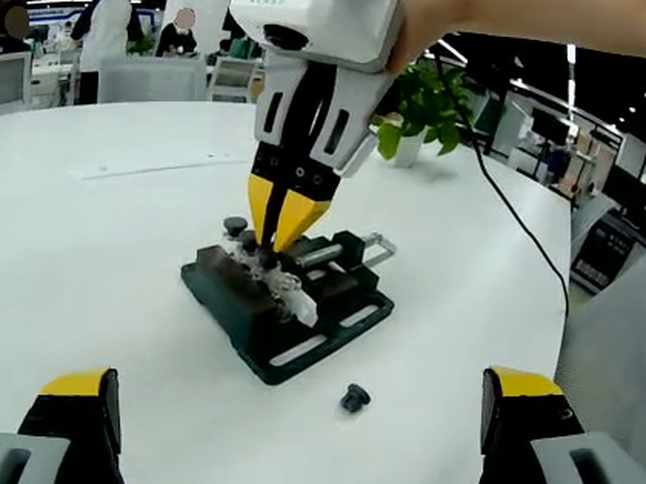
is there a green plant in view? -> Yes, there's a leafy green plant in view.
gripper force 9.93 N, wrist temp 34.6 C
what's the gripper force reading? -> 9.93 N
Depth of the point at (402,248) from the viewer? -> 42.5 centimetres or so.
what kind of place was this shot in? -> an open-plan office or lab
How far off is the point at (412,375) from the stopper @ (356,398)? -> It's about 6.7 centimetres.
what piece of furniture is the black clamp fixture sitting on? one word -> table
